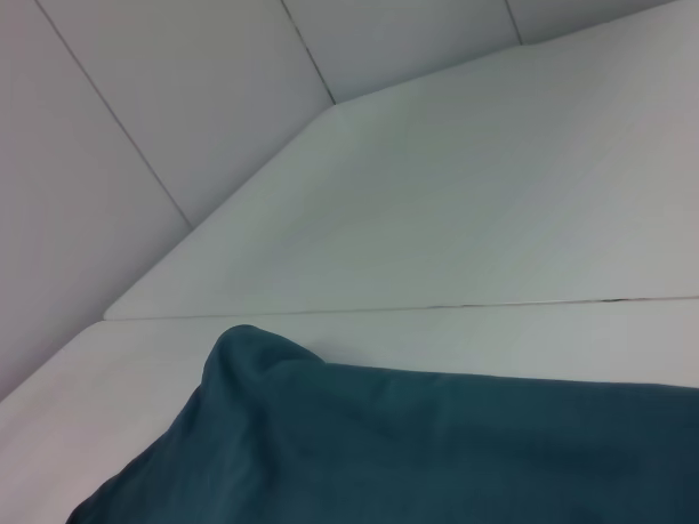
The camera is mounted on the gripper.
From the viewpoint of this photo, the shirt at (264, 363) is 20 inches away.
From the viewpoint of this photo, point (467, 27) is 40 inches away.
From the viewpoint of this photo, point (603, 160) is 23 inches away.
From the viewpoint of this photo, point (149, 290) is 36 inches away.
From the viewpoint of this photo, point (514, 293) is 20 inches away.
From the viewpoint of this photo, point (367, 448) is 16 inches away.
